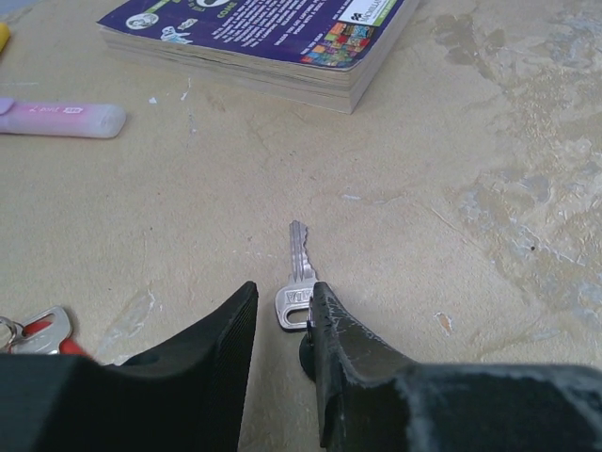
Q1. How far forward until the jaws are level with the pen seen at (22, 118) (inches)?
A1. Approx. 5.1 in.

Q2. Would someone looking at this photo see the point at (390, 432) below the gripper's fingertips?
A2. Yes.

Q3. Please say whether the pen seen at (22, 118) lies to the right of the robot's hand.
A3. No.

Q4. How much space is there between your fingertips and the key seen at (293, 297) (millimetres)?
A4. Approx. 12 mm.

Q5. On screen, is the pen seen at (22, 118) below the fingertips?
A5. No.

